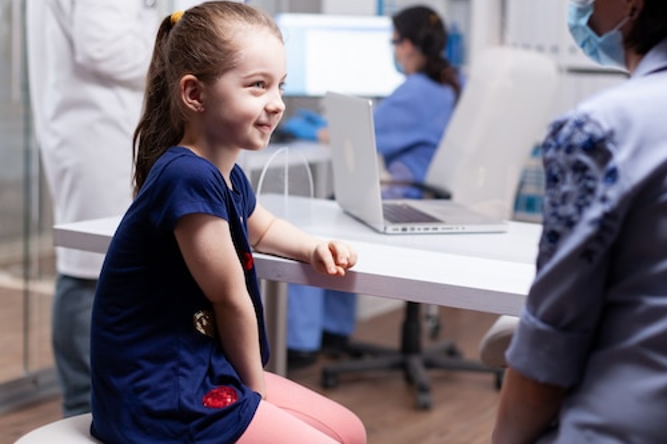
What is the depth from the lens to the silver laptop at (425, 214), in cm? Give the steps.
Opposite edges: (328, 93), (483, 233)
True size across the line of sight ~ 39.7 cm
Size in pixels = sqrt((483 - 328)**2 + (233 - 93)**2) = 209 px
Focal length ~ 1100 px
Distance from the camera = focal length * true size / size in pixels = 1100 * 39.7 / 209 = 208.9 cm
